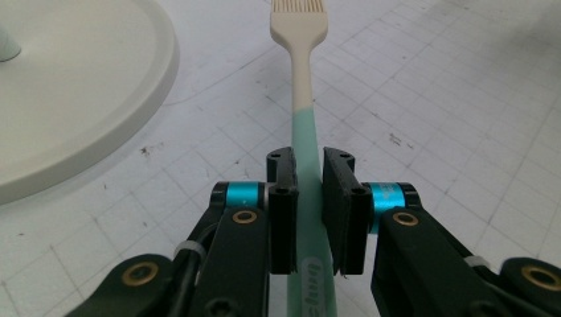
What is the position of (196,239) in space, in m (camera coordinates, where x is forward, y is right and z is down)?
(0.069, -0.020, 0.020)

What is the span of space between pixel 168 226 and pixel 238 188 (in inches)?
2.89

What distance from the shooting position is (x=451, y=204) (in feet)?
0.50

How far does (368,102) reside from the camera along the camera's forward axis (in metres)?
0.19

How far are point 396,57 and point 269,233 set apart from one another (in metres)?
0.20

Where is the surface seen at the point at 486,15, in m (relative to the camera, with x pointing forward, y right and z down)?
(0.260, 0.189, -0.130)

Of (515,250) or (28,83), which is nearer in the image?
(515,250)

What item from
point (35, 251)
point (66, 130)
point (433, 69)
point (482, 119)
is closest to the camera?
point (35, 251)

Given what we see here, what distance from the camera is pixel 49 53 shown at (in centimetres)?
18.2

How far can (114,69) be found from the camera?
0.585 feet

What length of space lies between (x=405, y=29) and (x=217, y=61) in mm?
159

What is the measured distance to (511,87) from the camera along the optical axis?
206mm

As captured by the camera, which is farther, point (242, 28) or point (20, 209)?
point (242, 28)

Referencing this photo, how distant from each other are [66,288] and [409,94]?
0.714 ft

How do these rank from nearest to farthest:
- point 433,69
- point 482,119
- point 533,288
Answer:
point 533,288 → point 482,119 → point 433,69

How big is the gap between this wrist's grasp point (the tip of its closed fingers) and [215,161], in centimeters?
6.5

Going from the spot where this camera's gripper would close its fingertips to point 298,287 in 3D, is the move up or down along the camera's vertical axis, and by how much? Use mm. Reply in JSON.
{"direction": "down", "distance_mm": 30}

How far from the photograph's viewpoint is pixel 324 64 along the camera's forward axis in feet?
0.68

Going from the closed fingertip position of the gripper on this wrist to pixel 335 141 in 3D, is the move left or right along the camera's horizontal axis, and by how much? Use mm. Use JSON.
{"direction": "right", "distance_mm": 22}

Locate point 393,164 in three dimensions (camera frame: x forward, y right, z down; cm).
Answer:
(16.3, 6.5, 0.4)

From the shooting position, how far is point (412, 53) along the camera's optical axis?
0.726 feet

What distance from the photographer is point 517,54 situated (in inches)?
9.01

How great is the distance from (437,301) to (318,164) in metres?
0.05

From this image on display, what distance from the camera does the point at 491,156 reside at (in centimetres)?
17.0

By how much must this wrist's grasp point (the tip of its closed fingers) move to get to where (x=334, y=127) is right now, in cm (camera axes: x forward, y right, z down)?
(6.3, 2.2, -2.5)

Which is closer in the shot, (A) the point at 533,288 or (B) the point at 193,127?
(A) the point at 533,288

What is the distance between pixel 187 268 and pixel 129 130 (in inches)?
4.93
